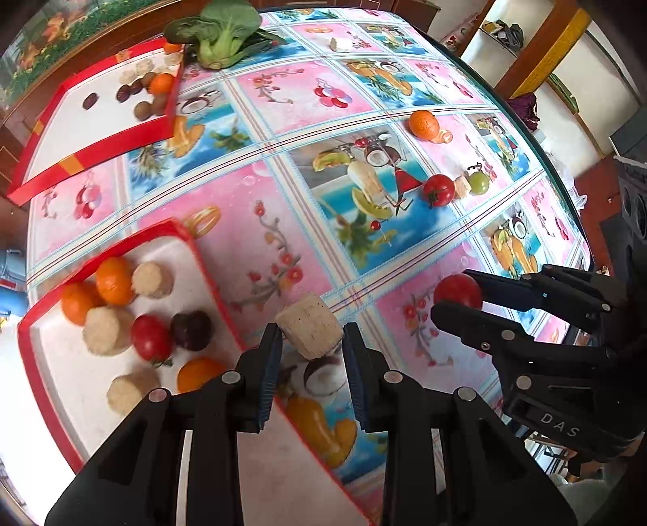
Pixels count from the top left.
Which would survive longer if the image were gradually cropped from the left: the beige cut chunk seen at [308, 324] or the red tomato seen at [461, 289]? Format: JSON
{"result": "the red tomato"}
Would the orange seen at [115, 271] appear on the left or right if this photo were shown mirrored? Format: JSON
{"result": "right"}
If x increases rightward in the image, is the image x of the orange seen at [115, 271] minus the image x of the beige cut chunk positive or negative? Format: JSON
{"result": "negative"}
